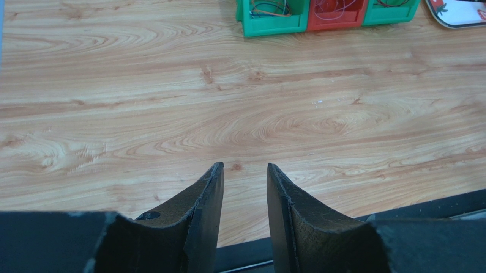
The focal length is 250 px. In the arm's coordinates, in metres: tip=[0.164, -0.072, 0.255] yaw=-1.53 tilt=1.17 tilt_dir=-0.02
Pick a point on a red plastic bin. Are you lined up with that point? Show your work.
Red plastic bin: pixel (338, 17)
Spot straight below the gripper: (223, 196)
Offset right in the picture: about 0.204 m
Offset up in the picture: about 0.330 m
Picture right, in the arm's axes = (cos(yaw), sin(yaw)) = (cos(-1.53), sin(-1.53)) = (0.041, -0.999)
Picture up, in the arm's axes = (-sin(yaw), cos(yaw)) = (0.999, 0.041)
Move = offset right * picture right + offset up * picture up = 0.204 * (0.041, -0.999) + 0.330 * (0.999, 0.041) = (0.338, -0.190) m
Target = tip + move = (0.164, -0.072) + (0.338, -0.190) = (0.502, -0.262) m
Length of the move = sqrt(0.338^2 + (-0.190)^2) = 0.388 m
Lined up (within 0.02 m)? 0.388 >= 0.02, so no
